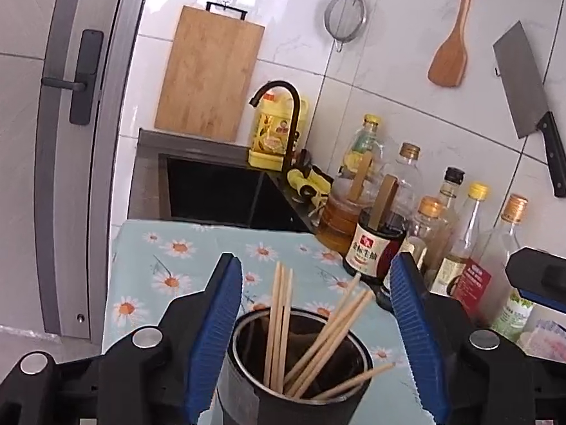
(1) Actual length of the cutting board near [214, 51], please. Give it in centimeters. A rough figure will do. Say it as you would aloud.
Solution: Thirty-six centimetres.
(2) how far away is the cleaver near [522, 82] from the cutting board near [214, 51]
Give it in centimeters. A rough figure will do. Say it as you would aloud.
Solution: Eighty-four centimetres.
(3) The cleaver near [522, 82] and the cutting board near [214, 51]: which one is nearer to the camera?
Solution: The cleaver.
